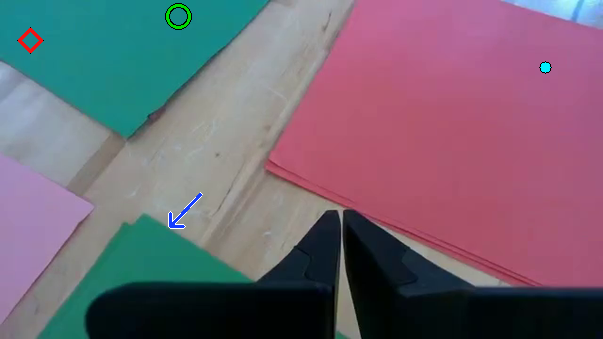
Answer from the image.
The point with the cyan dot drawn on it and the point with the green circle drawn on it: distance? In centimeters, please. 31.6 centimetres.
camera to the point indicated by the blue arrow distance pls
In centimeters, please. 20.0 centimetres.
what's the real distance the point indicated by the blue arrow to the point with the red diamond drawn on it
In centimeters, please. 22.0 centimetres.
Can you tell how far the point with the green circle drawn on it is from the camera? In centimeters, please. 27.2 centimetres.
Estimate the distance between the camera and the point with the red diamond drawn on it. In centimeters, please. 26.2 centimetres.
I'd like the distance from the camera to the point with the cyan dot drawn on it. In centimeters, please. 24.7 centimetres.
